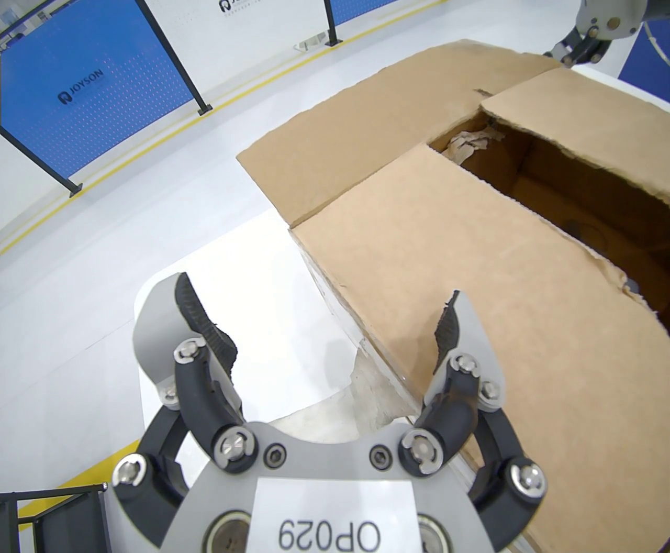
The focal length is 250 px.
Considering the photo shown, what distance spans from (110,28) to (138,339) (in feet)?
9.329

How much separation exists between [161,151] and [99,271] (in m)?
1.209

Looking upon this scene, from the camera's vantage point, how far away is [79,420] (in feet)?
3.402

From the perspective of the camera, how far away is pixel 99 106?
1.873m

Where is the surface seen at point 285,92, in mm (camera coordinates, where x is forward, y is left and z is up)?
(2057, 335, 1602)

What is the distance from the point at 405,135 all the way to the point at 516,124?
86 mm

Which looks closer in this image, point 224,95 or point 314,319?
point 314,319

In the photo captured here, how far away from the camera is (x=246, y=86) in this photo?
2285 millimetres

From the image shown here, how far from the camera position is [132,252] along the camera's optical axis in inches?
59.02

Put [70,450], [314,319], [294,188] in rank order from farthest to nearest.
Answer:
[70,450] → [314,319] → [294,188]

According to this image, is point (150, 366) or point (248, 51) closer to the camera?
point (150, 366)

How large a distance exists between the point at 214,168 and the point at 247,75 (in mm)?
1225

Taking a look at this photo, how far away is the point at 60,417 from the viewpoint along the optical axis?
1.068 metres

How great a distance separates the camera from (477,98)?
214 millimetres

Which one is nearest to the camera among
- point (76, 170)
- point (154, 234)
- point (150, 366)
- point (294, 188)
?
point (150, 366)

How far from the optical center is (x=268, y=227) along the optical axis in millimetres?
421

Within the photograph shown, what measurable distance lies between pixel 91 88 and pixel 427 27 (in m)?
2.910

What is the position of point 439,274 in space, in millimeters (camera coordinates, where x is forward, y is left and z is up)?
(133, -61, 4)

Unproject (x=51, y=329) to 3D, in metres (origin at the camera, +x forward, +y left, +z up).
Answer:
(1.344, 1.586, -0.270)

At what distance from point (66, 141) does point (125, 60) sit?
0.837 meters

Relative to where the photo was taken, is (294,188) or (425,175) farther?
(294,188)

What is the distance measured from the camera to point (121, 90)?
1.879m

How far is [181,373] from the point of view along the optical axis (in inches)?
2.96
